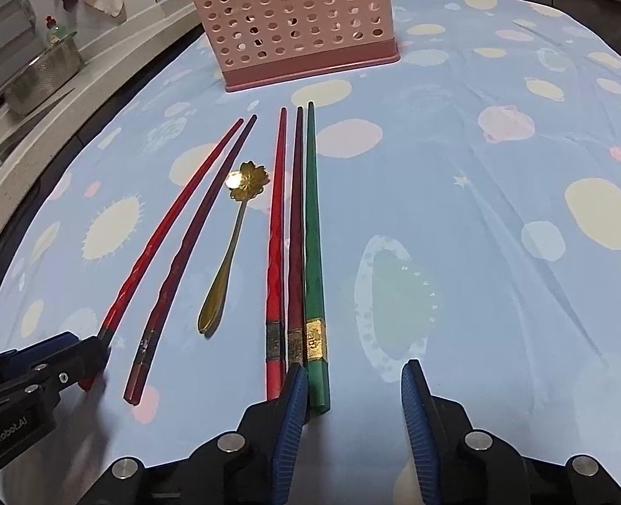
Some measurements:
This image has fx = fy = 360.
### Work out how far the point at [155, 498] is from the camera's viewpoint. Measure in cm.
About 6.2 cm from the camera.

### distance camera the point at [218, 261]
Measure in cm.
Depth: 19.6 cm.

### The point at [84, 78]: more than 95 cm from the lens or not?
Nope

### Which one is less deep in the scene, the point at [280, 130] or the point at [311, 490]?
The nearer one is the point at [311, 490].

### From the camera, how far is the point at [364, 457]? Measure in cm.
It's about 11.4 cm away.

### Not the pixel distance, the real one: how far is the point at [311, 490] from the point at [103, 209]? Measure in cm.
Close to 27.6 cm.

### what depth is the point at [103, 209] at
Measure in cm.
Estimated at 27.7 cm.

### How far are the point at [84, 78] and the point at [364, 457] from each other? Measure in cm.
Looks like 76.6 cm.

